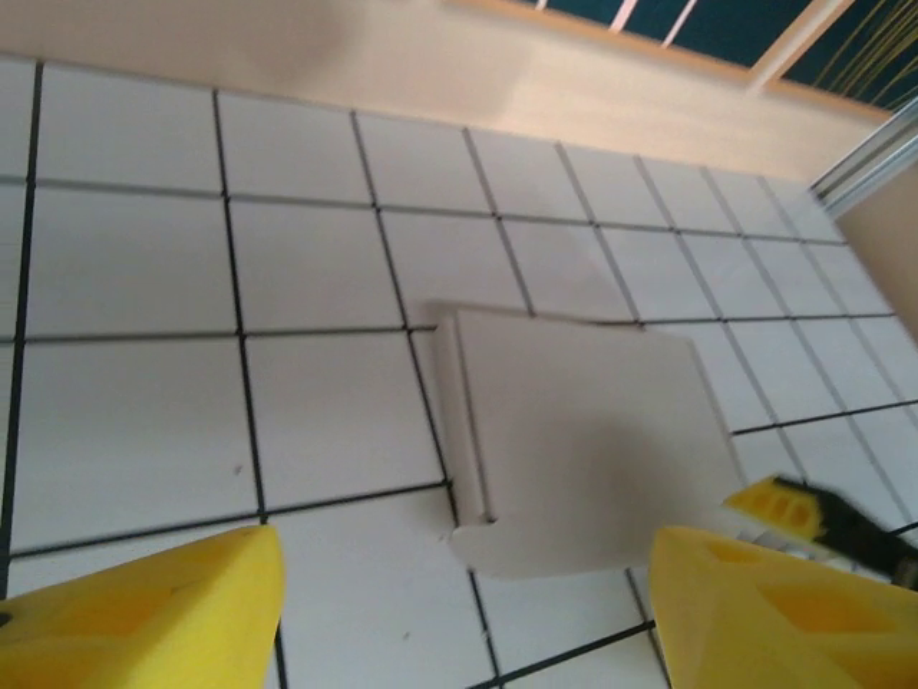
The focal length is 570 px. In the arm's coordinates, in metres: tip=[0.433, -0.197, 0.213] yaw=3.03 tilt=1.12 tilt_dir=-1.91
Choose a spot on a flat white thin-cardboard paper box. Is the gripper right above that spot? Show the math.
Flat white thin-cardboard paper box: at (588, 431)
Spot straight below the gripper: (272, 667)
Offset right in the picture ~ 0.175 m
Offset up in the picture ~ 0.142 m
Picture right, in the arm's axes = (cos(yaw), sin(yaw)) = (cos(3.03), sin(3.03)) = (-0.994, 0.111)
Picture up, in the arm's axes = (-sin(yaw), cos(yaw)) = (-0.111, -0.994)
Move = offset right * picture right + offset up * picture up = 0.175 * (-0.994, 0.111) + 0.142 * (-0.111, -0.994) = (-0.190, -0.122) m
Target = tip + move = (0.433, -0.197) + (-0.190, -0.122) = (0.243, -0.319) m
Length of the move = sqrt((-0.190)**2 + (-0.122)**2) = 0.226 m
Lined up (within 0.02 m)? 0.226 >= 0.02, so no
